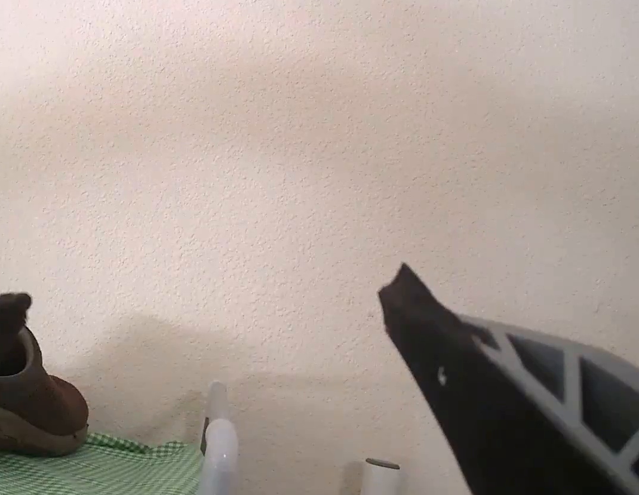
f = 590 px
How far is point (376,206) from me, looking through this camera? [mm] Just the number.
622
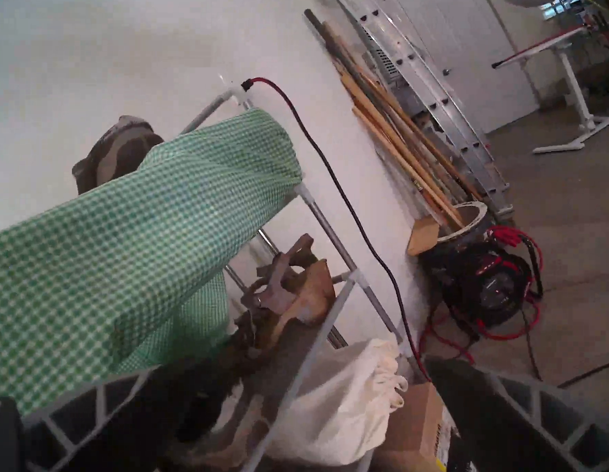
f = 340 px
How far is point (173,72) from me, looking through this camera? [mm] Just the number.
838
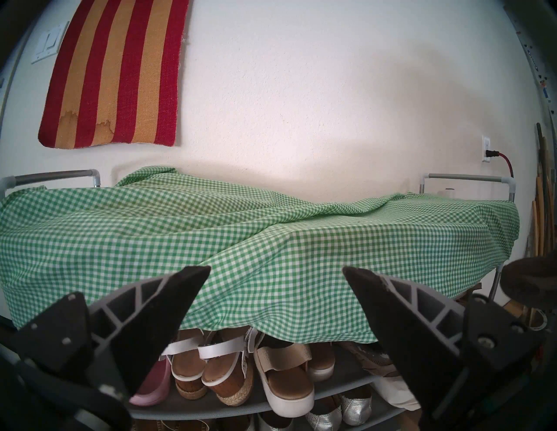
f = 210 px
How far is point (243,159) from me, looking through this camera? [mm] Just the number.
508
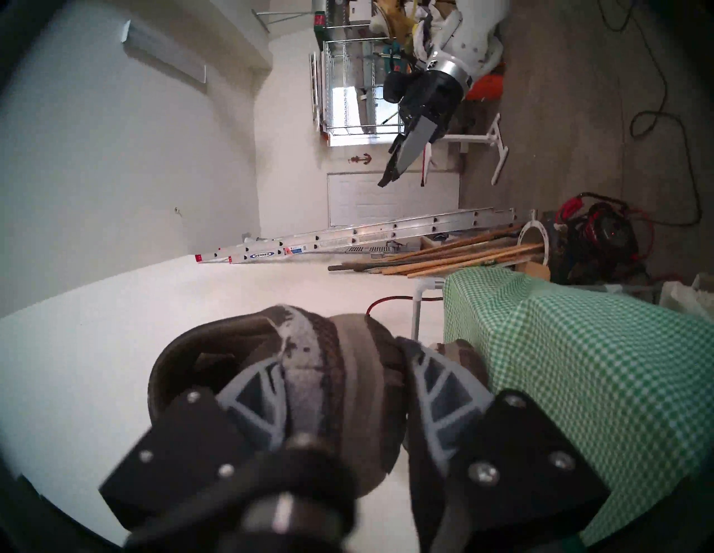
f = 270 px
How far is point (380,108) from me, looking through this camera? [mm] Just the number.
3659
